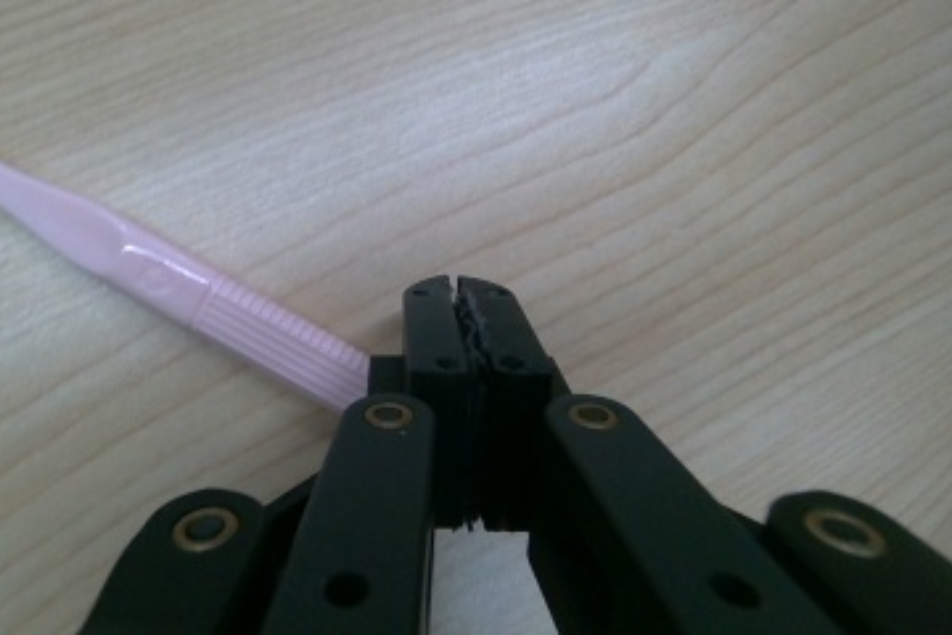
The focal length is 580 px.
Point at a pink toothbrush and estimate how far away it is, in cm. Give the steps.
Location: (99, 239)
Edges: (77, 264), (107, 211)
Size in the image = √((107 − 77)² + (264 − 211)²) = 61 px
True size ≈ 1.1 cm
Depth = focal length × true size / size in the image = 580 × 1.1 / 61 = 10.5 cm
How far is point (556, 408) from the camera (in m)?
0.075
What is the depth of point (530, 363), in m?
0.079
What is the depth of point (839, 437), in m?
0.128
